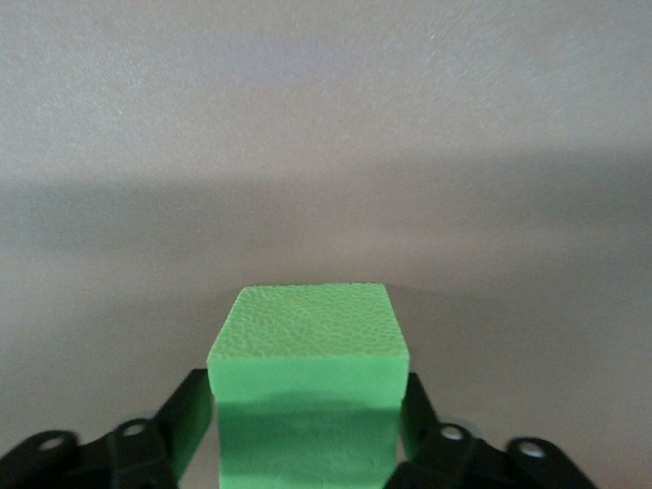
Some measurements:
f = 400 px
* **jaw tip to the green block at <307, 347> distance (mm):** 51
